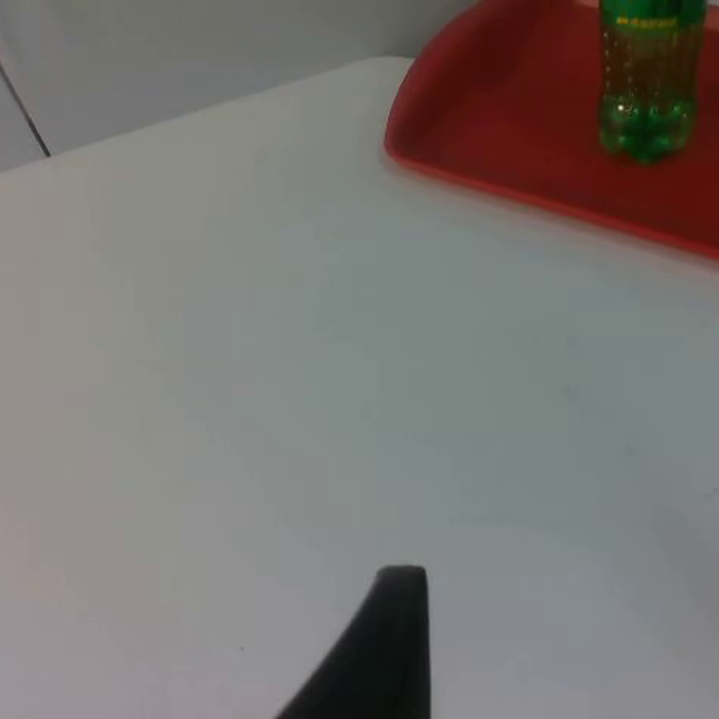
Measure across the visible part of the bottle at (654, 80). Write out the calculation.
Real span ≈ 5.7 cm
Edge pixels: (604, 80), (695, 80)
Apparent span = 695 − 604 = 91 px
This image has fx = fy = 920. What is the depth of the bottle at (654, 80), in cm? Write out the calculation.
Depth = focal length × real span / apparent span = 920 × 5.7 / 91 = 57.6 cm
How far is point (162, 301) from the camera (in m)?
0.588
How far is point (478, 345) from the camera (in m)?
0.534
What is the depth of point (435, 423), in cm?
50.1
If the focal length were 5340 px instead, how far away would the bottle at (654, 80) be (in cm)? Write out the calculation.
Depth = focal length × real span / apparent span = 5340 × 5.7 / 91 = 334.5 cm
